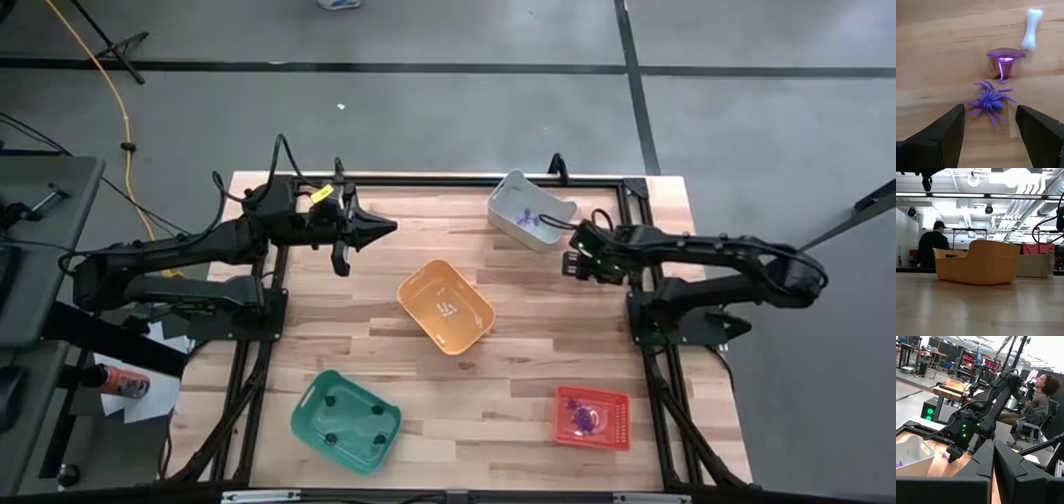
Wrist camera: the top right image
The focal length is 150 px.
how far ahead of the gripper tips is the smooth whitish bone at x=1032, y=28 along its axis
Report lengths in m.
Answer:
It's 0.005 m.
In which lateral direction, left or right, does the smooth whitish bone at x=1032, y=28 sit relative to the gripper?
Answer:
right
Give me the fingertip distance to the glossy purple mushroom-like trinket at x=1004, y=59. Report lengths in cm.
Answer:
Roughly 3.7 cm.
